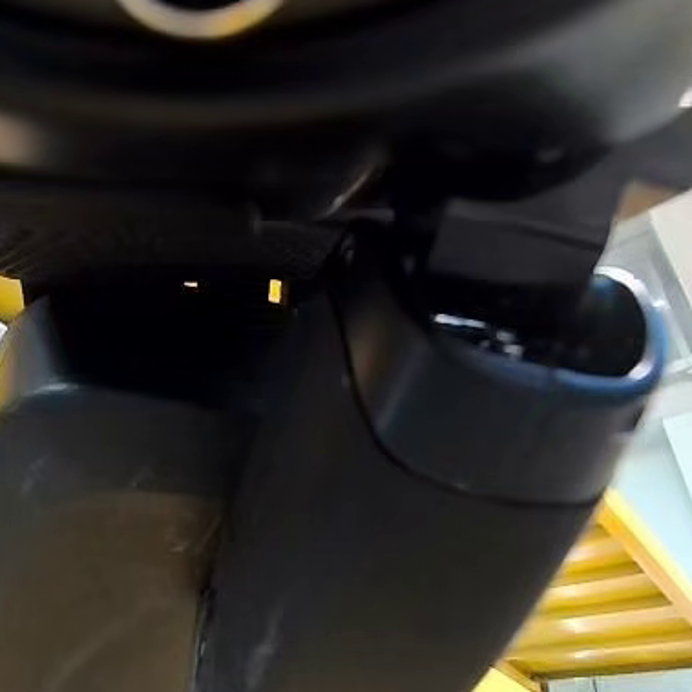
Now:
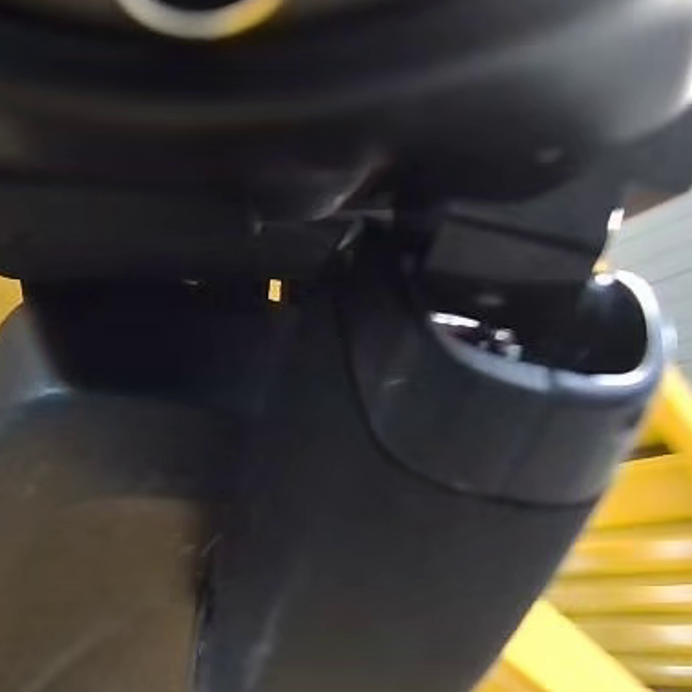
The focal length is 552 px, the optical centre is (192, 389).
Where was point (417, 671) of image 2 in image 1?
on the gripper
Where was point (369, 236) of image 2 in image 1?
on the gripper
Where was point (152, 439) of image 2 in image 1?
moved
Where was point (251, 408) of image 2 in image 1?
on the gripper
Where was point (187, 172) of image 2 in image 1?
on the gripper
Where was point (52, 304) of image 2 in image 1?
on the gripper
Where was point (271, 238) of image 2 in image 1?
on the gripper
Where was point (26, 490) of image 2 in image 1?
moved
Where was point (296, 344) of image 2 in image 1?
on the gripper
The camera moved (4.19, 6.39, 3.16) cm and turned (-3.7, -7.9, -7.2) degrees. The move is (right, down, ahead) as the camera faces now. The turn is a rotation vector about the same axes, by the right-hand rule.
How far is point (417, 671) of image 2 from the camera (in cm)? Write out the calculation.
In image 1: it moves with the camera, so can't triangulate
Depth by eye: about 7.2 cm
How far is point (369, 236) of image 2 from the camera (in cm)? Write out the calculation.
In image 1: it moves with the camera, so can't triangulate
Depth by eye: about 6.3 cm
